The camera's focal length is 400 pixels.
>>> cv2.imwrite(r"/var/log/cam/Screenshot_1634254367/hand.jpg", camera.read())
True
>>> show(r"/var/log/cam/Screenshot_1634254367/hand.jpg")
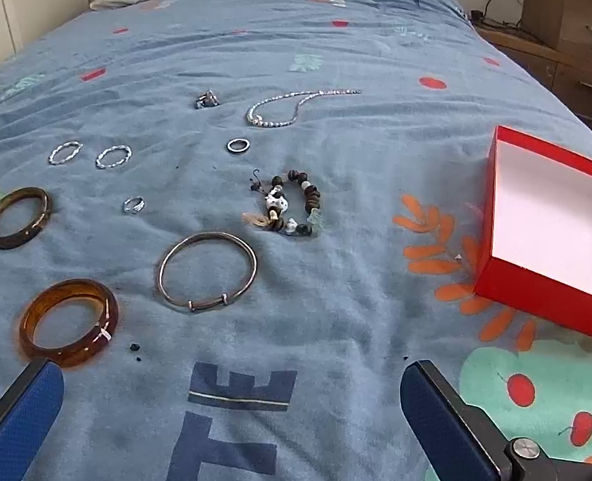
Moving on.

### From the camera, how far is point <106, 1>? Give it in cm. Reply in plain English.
Point <106, 1> is at a depth of 119.3 centimeters.

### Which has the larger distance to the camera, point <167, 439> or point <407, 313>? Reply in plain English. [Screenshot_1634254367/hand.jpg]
Between point <407, 313> and point <167, 439>, the one that lies farther from the camera is point <407, 313>.

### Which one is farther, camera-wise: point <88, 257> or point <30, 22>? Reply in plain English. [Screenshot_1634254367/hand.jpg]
Comparing how far point <88, 257> and point <30, 22> are from the camera, the farther is point <30, 22>.

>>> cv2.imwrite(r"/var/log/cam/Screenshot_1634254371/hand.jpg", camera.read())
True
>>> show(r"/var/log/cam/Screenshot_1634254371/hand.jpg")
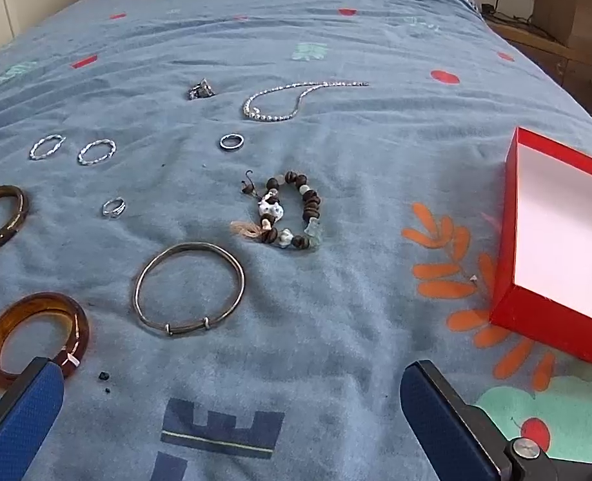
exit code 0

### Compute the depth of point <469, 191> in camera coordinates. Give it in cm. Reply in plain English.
In this image, the depth of point <469, 191> is roughly 31.5 centimeters.

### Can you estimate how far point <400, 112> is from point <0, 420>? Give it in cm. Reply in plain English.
The straight-line distance between point <0, 420> and point <400, 112> is 42.9 centimeters.

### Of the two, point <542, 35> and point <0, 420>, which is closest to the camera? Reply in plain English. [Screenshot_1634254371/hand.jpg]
Comparing how far point <542, 35> and point <0, 420> are from the camera, the nearer is point <0, 420>.

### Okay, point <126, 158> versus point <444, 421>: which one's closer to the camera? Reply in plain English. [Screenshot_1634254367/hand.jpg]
Comparing point <126, 158> and point <444, 421>, the smaller distance from the camera belongs to point <444, 421>.

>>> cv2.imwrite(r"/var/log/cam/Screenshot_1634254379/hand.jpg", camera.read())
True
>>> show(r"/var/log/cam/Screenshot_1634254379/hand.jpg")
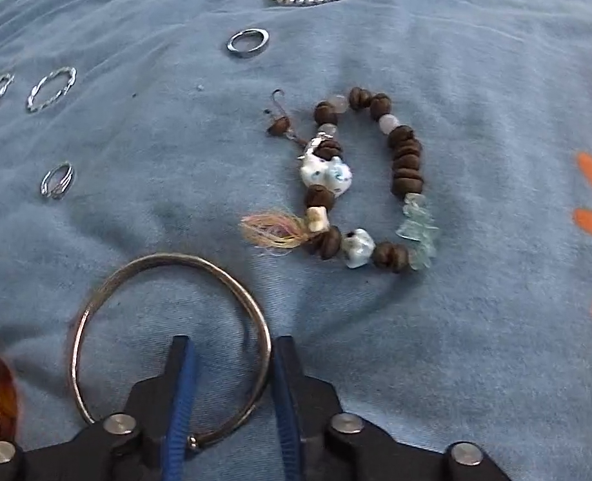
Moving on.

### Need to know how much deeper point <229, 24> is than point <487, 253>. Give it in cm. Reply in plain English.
The distance from the camera to point <229, 24> minus the distance to point <487, 253> comes out to 8.5 centimeters.

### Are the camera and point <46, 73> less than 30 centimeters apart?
yes

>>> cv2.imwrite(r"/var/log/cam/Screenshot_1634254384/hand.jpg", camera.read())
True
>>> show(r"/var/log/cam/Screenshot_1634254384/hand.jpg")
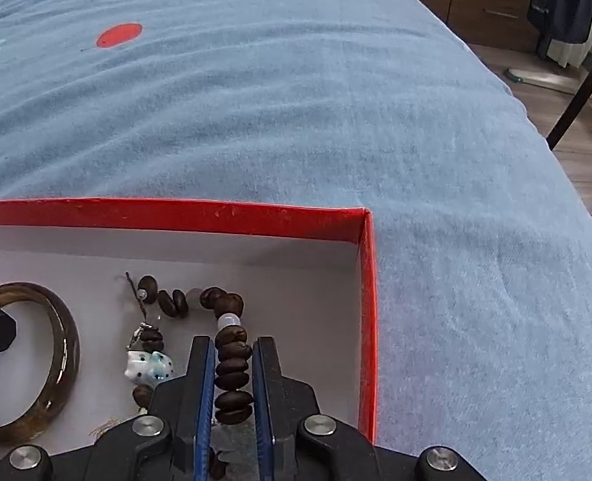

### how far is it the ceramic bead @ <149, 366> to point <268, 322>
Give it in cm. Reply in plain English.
Measured point to point, the ceramic bead @ <149, 366> and point <268, 322> are 4.5 centimeters apart.

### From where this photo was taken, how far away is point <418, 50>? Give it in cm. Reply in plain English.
Point <418, 50> lies at roughly 28.5 centimeters from the camera.

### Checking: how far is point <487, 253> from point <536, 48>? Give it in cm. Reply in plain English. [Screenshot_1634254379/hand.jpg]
The distance of point <487, 253> from point <536, 48> is about 14.5 centimeters.

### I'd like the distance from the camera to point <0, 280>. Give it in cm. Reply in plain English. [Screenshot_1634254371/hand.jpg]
The distance from the camera to point <0, 280> is 23.5 centimeters.

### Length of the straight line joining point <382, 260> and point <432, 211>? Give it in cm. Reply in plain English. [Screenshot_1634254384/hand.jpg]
The straight-line distance between point <382, 260> and point <432, 211> is 3.9 centimeters.

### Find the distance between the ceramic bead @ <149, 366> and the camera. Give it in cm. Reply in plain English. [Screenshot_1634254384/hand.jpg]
Seen from the camera, the ceramic bead @ <149, 366> lies at a depth of 12.6 centimeters.

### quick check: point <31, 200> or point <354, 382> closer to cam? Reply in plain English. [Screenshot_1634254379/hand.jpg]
Of point <31, 200> and point <354, 382>, the one in front from the camera's view is point <354, 382>.

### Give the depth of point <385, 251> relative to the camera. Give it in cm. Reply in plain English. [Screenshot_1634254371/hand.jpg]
Measured from the camera, point <385, 251> is 26.0 centimeters away.

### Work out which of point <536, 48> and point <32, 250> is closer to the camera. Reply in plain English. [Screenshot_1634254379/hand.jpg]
Comparing point <536, 48> with point <32, 250>, the nearer to the camera is point <32, 250>.

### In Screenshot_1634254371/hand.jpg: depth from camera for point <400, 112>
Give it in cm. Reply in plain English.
In camera coordinates, point <400, 112> has a depth of 40.9 centimeters.

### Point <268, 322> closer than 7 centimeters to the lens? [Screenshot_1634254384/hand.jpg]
no

